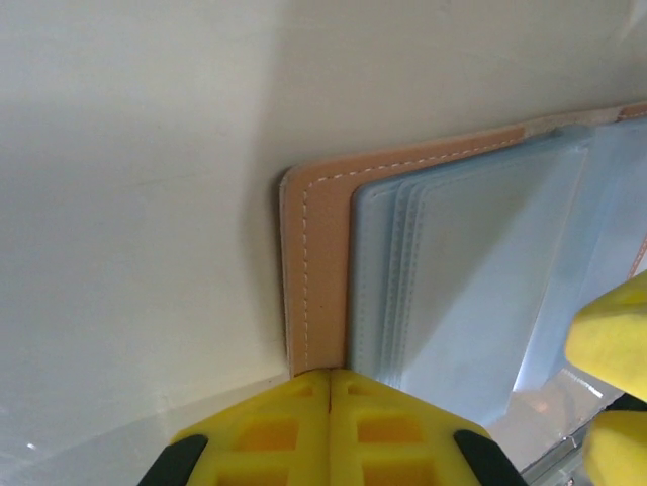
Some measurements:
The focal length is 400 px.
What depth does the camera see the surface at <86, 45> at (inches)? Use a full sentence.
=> The surface at <86, 45> sits 2 inches from the camera.
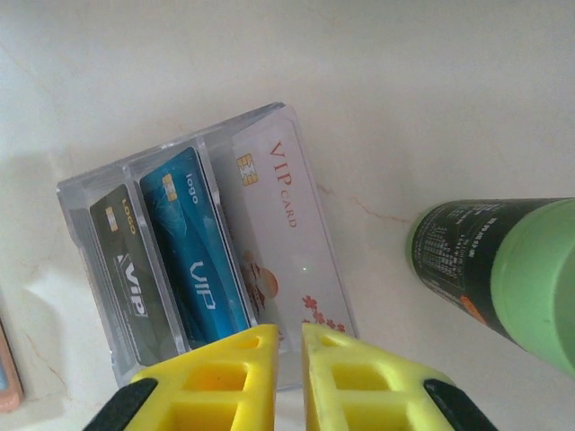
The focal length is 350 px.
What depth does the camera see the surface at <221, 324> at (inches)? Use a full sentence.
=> The surface at <221, 324> sits 6 inches from the camera.
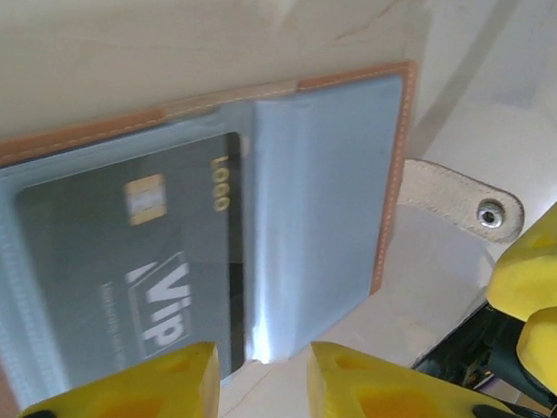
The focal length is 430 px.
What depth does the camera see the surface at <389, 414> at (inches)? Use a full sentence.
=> The surface at <389, 414> sits 3 inches from the camera.
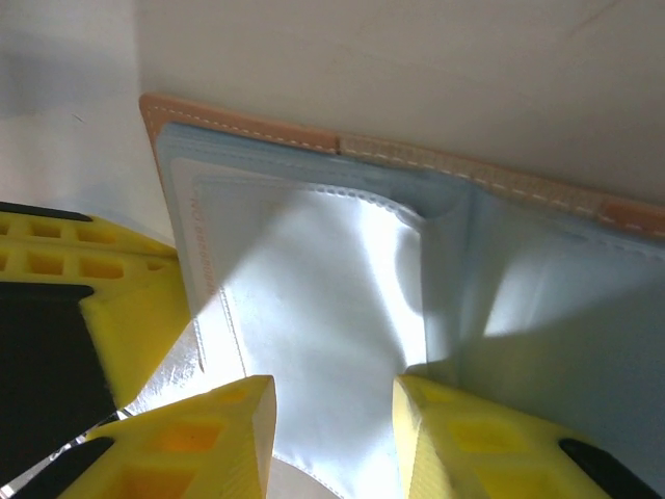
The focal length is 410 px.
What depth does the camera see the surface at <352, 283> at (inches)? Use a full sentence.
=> The surface at <352, 283> sits 3 inches from the camera.
